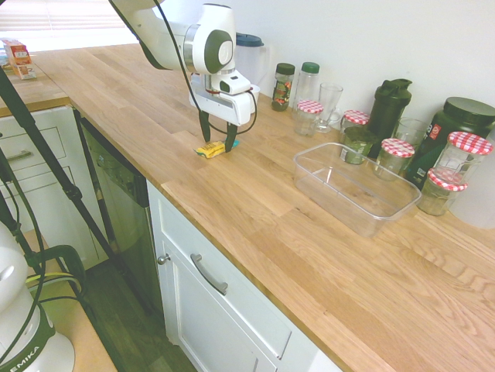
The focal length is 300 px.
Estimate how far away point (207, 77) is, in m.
0.715
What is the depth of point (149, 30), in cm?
57.8
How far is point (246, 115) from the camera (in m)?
0.742
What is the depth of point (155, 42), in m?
0.607
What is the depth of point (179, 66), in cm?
63.3
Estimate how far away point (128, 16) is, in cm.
51.7
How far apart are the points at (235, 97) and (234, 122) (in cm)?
6.6
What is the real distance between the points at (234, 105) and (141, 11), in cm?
27.4
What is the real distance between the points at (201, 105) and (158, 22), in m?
0.243
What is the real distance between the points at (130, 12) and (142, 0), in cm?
8.7
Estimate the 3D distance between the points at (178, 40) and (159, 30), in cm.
4.5
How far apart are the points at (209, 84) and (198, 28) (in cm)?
14.5
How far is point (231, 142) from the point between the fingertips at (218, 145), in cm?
6.1
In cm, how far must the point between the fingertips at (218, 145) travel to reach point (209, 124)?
6.4
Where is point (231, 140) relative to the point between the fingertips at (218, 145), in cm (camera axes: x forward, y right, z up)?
-5.0, 4.0, 0.6
